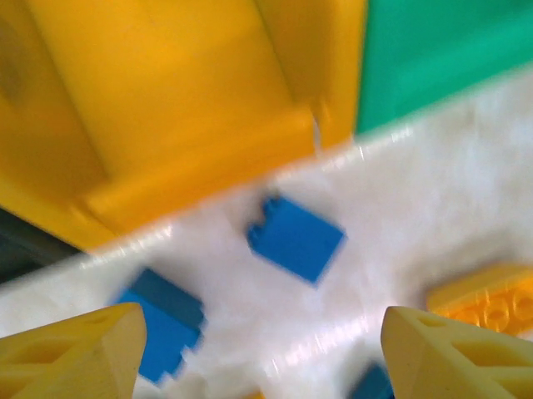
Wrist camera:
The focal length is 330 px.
Question: How far should the jaws open to grab the blue lego at 295,238 (cm)? Tell me briefly.
Answer: Best guess: 3.7 cm.

Question: depth from camera for the blue lego at 295,238
[cm] Tell me briefly.
Answer: Looks like 15.9 cm.

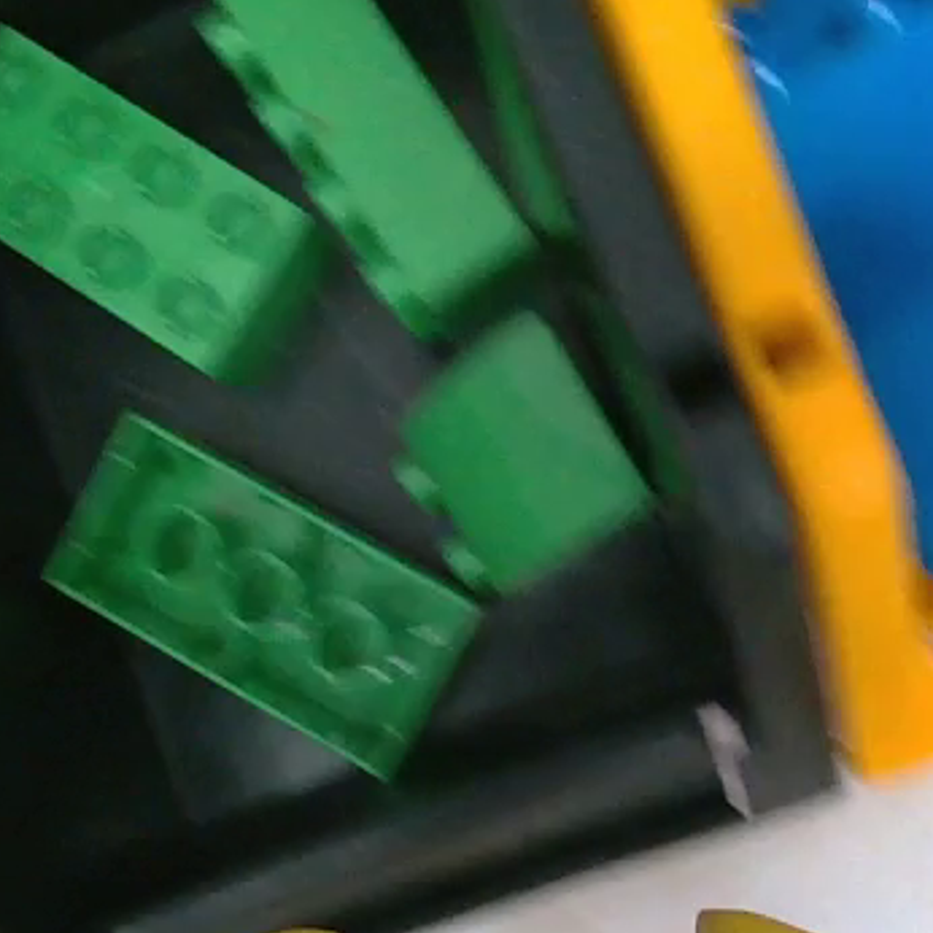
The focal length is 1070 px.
Question: How far should the jaws open to grab the green lego at 208,564 (cm)? Tell me briefly.
Answer: Best guess: 3.1 cm.

Question: depth from camera for the green lego at 208,564
[cm] Tell me briefly.
Answer: Looks like 17.2 cm.

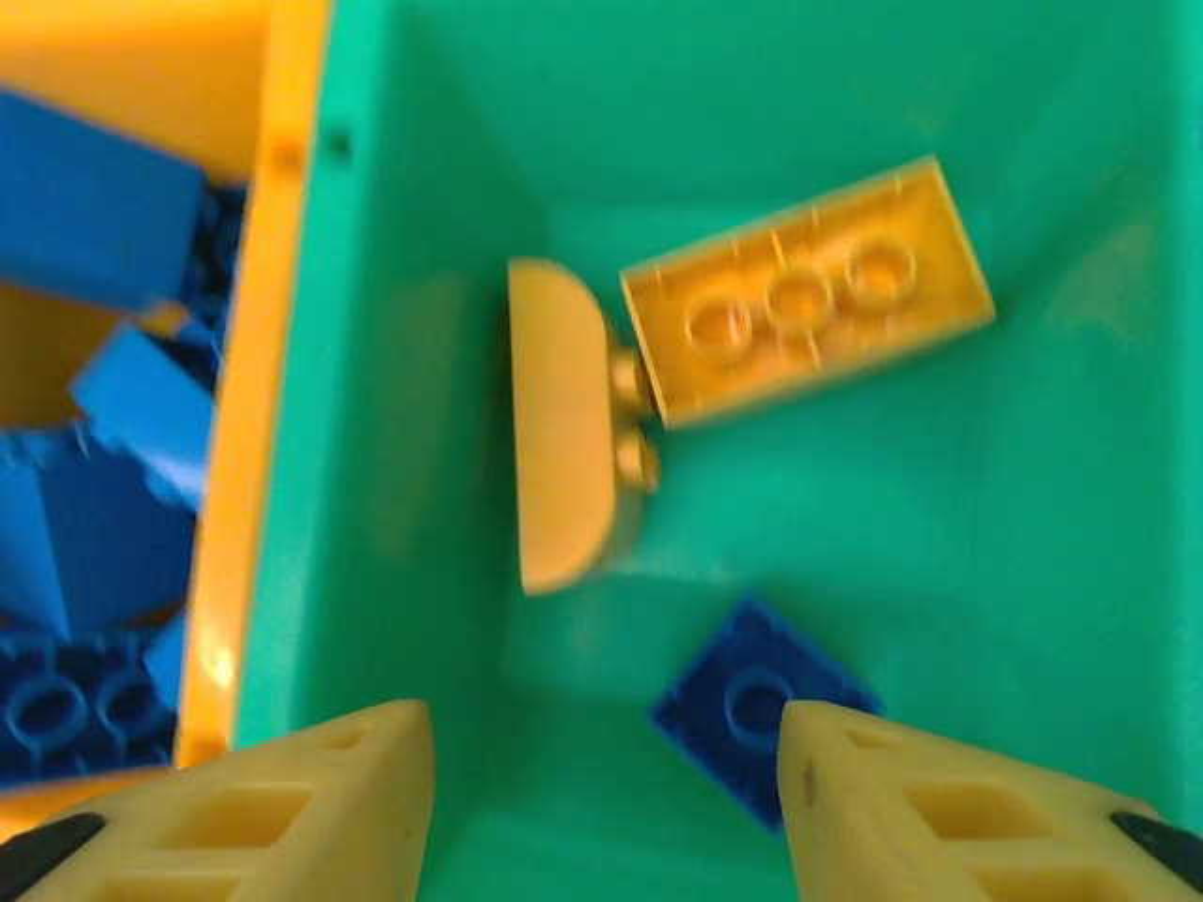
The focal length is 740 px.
Question: How far should the jaws open to grab the yellow-orange lego at 861,277 (cm)? Tell me briefly.
Answer: Best guess: 3.2 cm.

Question: depth from camera for the blue brick at 720,715
[cm] Tell me briefly.
Answer: Looks like 14.3 cm.

